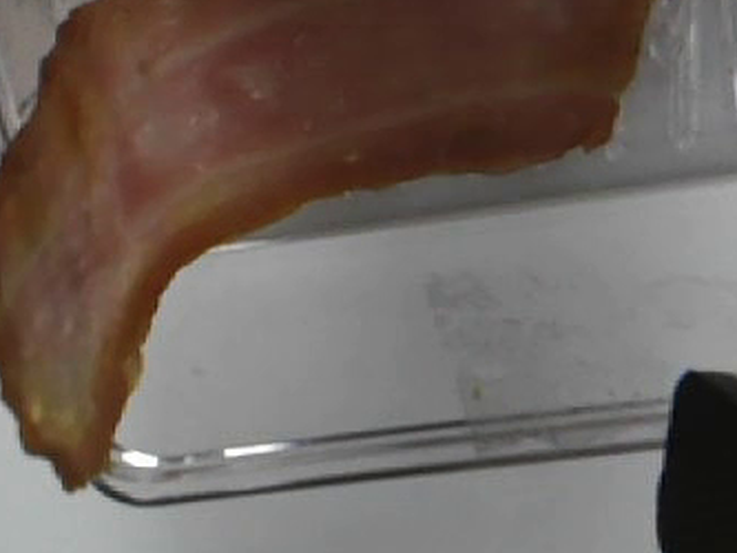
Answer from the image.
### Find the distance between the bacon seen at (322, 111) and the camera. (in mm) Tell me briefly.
Seen from the camera, the bacon seen at (322, 111) lies at a depth of 166mm.

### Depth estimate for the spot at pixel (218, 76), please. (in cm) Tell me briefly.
The spot at pixel (218, 76) has a depth from the camera of 15.9cm.

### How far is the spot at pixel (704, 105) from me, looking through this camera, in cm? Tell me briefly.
From the lens, the spot at pixel (704, 105) is about 17.7cm away.

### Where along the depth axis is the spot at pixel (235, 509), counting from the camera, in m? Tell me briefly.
From the lens, the spot at pixel (235, 509) is about 0.219m away.

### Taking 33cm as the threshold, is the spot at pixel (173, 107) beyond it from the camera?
no

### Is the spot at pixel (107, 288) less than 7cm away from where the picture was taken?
no

